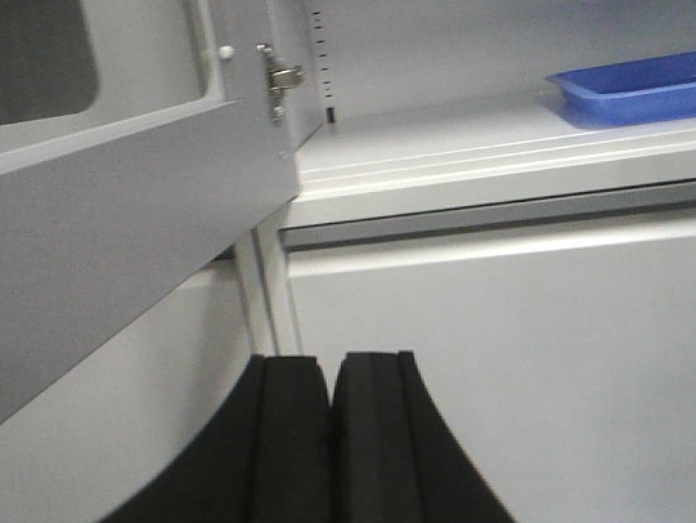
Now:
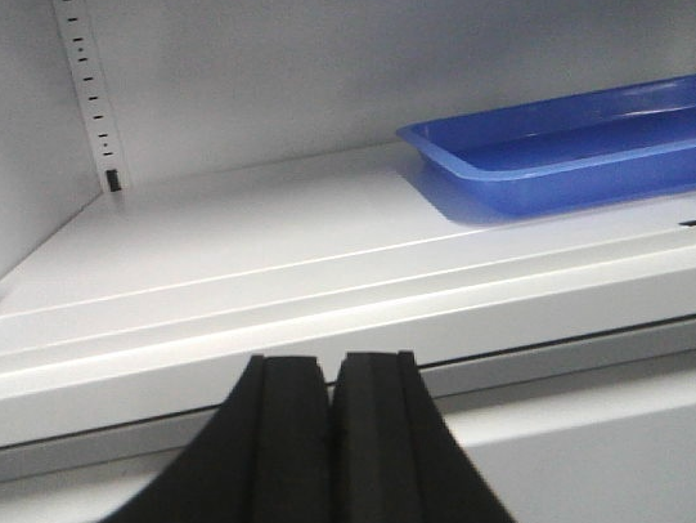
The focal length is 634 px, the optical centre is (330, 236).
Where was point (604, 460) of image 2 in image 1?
[659, 264]
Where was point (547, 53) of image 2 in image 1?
[678, 19]
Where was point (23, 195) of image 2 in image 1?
[292, 113]
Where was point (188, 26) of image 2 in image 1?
[392, 1]
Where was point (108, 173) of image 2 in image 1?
[328, 109]
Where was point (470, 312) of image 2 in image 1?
[579, 165]
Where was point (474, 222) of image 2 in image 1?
[592, 128]
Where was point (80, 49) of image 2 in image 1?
[315, 19]
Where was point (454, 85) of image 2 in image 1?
[596, 45]
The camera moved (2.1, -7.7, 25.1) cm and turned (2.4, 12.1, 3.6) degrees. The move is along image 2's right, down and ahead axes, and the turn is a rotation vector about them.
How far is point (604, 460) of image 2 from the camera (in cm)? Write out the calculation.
Match in image 1: (659, 264)
Lens distortion: small
Corrected for the turn = (659, 264) rotated by (-2.4, -12.1, -3.6) degrees = (506, 272)
Shift in y = 272 - 460 = -188 px
Pixels from centre = 272 - 236 = 36 px
Depth = (focal length · move down - pixels from centre · move ahead) / shift = (634 · (-7.7) - 36 · 25.1) / (-188) = (-4881.8 - 903.6) / (-188) = -5785.4 / (-188) = 30.8 cm
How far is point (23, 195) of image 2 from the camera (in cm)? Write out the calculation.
Match in image 1: (292, 113)
Lens distortion: small
Corrected for the turn = (292, 113) rotated by (-2.4, -12.1, -3.6) degrees = (147, 143)
Shift in x = 147 - 23 = 124 px
Pixels from centre = 147 - 330 = -183 px
Depth = (focal length · move right - pixels from centre · move ahead) / shift = (634 · 2.1 - (-183) · 25.1) / 124 = (1331.4 - (-4593.3)) / 124 = 5924.7 / 124 = 47.8 cm
